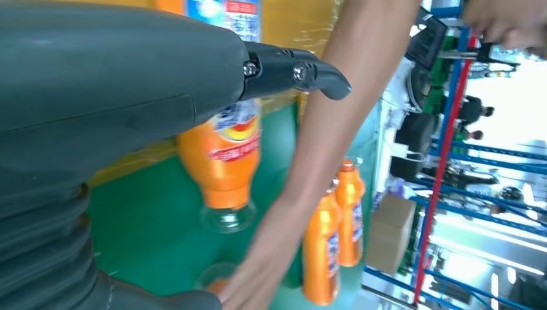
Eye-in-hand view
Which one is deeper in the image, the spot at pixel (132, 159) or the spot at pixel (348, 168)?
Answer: the spot at pixel (348, 168)
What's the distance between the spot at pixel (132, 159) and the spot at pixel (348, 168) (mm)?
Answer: 431 millimeters
